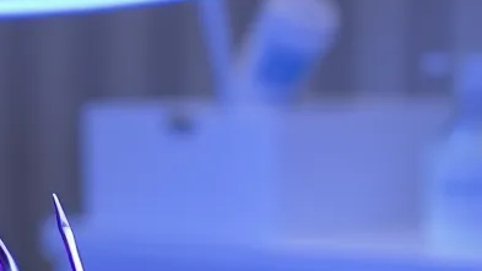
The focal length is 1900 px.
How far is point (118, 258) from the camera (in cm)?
142.4
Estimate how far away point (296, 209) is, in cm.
139.3
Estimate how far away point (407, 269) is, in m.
1.25
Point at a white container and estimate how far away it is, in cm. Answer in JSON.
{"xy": [258, 166], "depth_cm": 137.3}
